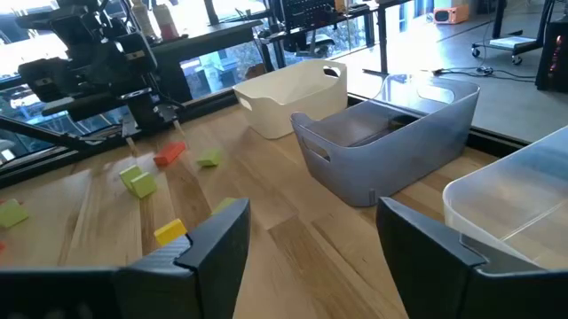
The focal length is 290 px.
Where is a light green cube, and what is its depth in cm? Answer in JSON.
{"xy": [130, 173], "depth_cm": 45.3}
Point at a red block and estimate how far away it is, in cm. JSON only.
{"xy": [170, 151], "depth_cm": 53.0}
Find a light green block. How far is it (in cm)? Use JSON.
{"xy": [145, 187], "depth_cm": 43.4}
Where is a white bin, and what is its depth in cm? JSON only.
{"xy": [296, 89], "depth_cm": 63.7}
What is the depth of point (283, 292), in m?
0.249
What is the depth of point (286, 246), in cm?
29.3
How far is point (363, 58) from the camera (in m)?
3.564
